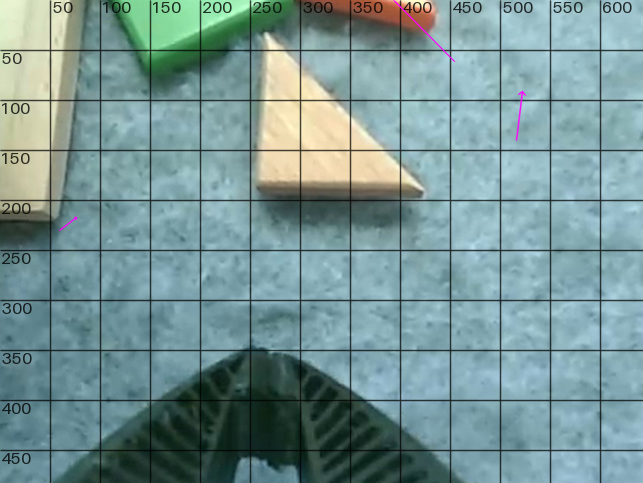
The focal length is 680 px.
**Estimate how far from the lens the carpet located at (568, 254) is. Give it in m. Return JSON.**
{"result_m": 0.149}

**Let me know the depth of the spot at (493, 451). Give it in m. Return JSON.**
{"result_m": 0.141}

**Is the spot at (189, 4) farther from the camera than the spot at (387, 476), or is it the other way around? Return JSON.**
{"result": "spot at (189, 4)"}

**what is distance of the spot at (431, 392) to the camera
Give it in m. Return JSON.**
{"result_m": 0.143}

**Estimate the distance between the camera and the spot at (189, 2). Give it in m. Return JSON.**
{"result_m": 0.151}

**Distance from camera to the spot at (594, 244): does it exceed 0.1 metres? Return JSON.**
{"result": true}

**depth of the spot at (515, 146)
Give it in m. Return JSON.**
{"result_m": 0.154}

